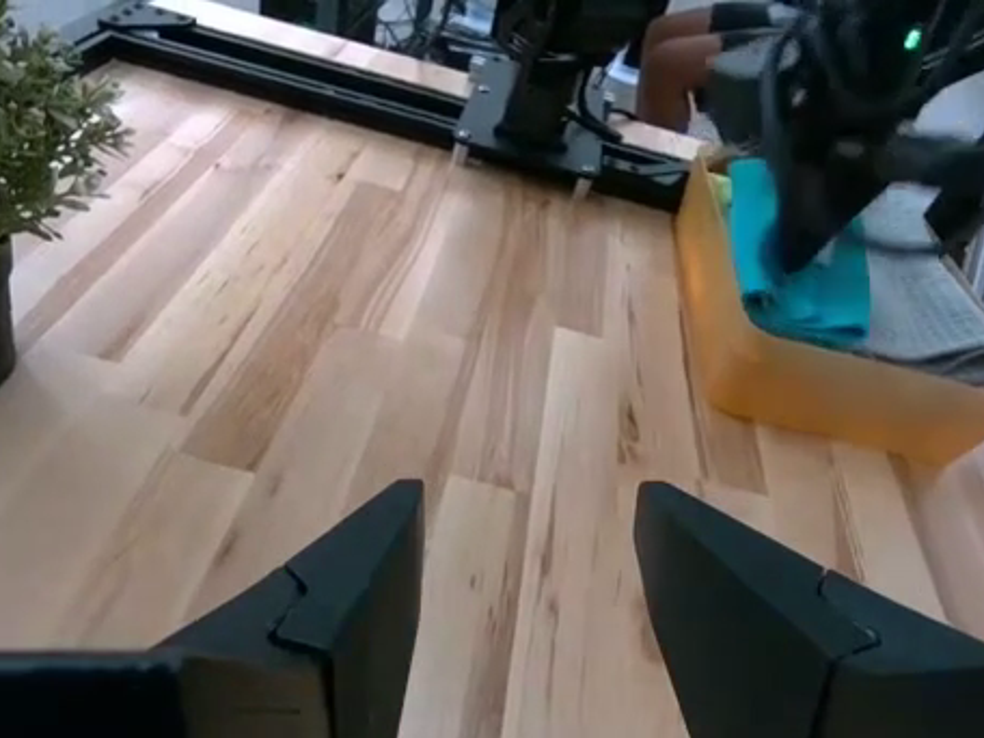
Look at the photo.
Query: Sweeping your eyes across from the right edge, would the tray at pixel column 818, row 378 be seen before or after the midpoint?
Result: before
Query: Pushing it toward the image centre, which direction does the teal towel at pixel column 816, row 275 go: left or right?
Result: left
Query: Suppose the planner flips the frame vertically. Which side, right or left, holds the tray at pixel column 818, row 378?
Result: right
